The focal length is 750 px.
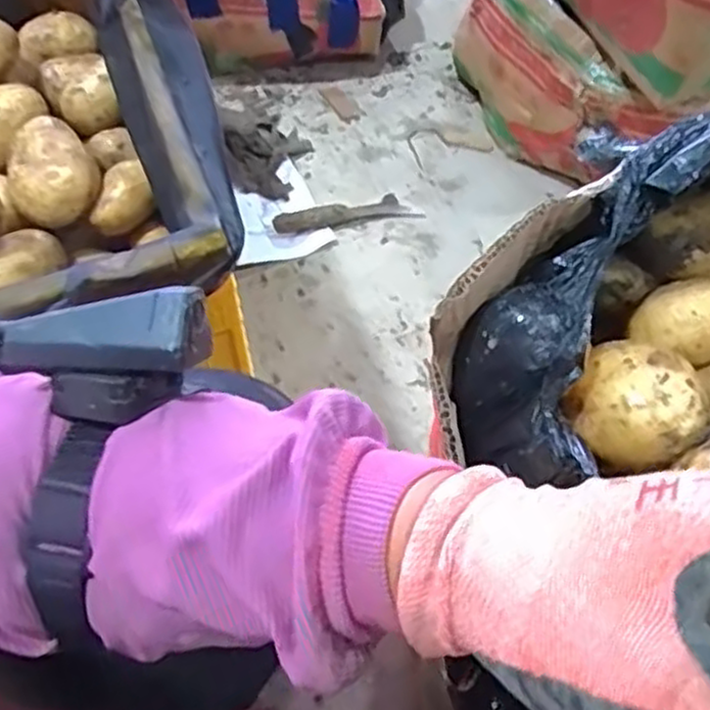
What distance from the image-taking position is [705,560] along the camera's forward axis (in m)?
0.188

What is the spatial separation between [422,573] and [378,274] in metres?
0.829

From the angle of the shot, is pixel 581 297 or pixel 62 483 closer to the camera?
pixel 62 483

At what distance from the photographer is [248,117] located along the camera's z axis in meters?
1.128

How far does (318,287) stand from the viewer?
1013 mm

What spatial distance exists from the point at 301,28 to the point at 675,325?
924mm

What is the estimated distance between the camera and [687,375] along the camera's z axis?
1.225 feet

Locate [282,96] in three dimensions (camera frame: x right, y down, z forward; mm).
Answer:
(-119, -427, 1200)

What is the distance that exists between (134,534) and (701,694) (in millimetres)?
172

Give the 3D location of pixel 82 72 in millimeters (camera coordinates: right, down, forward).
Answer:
(-267, -279, 725)

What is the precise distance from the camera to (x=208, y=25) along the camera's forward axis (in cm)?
110.4

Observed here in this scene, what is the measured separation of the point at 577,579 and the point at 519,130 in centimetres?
99.3

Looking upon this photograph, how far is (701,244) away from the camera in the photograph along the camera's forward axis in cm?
44.1

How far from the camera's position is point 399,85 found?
1231 millimetres

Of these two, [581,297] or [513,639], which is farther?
[581,297]

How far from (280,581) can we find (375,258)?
0.823 metres

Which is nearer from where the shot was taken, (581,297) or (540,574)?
(540,574)

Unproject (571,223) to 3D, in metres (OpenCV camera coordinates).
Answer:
(0.120, -0.074, 0.404)

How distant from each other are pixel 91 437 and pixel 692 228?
1.173 ft

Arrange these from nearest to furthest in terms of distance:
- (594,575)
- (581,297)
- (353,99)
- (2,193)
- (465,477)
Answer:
(594,575), (465,477), (581,297), (2,193), (353,99)

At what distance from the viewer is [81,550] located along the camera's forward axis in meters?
0.276

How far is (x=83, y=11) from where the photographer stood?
2.800 ft

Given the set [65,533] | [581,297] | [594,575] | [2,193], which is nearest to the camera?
[594,575]
